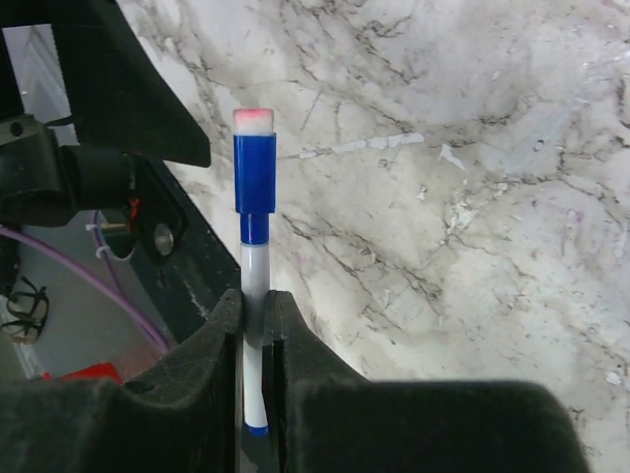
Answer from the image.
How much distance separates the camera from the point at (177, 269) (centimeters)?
I'd say 41.9 cm.

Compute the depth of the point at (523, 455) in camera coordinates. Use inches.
About 1.2 in.

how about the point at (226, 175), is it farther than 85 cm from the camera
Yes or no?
no

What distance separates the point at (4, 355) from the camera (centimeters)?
Approximately 171.6 cm.

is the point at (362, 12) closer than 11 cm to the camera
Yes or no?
no

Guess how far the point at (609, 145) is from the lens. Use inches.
That's 8.1 in.

